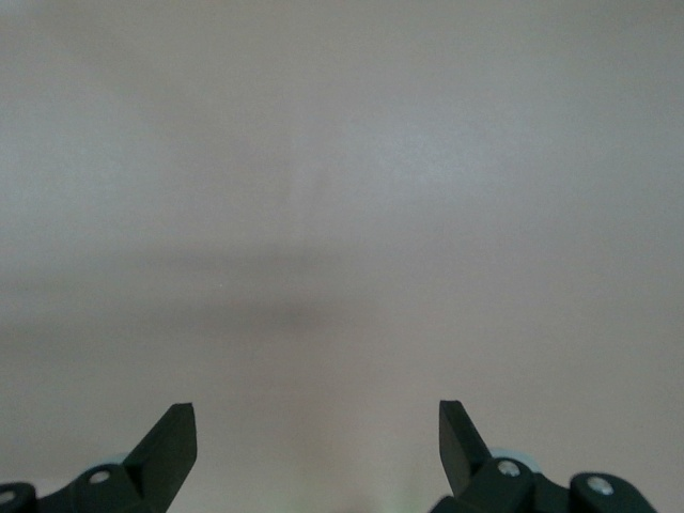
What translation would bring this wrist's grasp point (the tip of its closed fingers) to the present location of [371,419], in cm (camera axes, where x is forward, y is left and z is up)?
(52.0, -5.5, -20.7)

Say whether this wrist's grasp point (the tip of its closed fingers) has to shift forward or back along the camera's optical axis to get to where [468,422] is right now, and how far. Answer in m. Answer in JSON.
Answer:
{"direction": "back", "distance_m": 0.034}

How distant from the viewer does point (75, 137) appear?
0.629 meters

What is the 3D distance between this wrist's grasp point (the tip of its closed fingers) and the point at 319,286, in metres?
0.490

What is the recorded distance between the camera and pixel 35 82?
618mm

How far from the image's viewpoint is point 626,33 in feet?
1.906

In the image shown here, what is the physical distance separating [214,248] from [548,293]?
0.527 metres

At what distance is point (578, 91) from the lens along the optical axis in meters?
0.595

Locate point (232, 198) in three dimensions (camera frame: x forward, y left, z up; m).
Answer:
(0.635, 0.172, 0.092)

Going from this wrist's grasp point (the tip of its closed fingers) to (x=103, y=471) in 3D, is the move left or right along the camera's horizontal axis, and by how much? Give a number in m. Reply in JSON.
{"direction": "left", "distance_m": 0.052}

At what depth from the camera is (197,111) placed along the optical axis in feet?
2.026

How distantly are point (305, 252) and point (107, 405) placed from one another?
43.0 centimetres

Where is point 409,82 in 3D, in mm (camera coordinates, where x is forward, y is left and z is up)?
(602, -95, 256)

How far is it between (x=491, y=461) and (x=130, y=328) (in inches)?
26.97

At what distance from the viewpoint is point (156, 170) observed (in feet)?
2.074

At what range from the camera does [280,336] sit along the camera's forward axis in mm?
666

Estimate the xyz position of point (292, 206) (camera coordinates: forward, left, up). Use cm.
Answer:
(63.5, 8.0, 7.9)

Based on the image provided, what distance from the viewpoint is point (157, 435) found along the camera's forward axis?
12.2 centimetres

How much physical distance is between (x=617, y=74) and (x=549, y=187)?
0.182 m

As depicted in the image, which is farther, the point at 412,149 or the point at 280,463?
the point at 280,463

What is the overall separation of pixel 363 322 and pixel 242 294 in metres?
0.199

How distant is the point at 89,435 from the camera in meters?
0.704

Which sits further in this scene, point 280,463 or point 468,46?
point 280,463

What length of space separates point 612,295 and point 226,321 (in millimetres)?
611
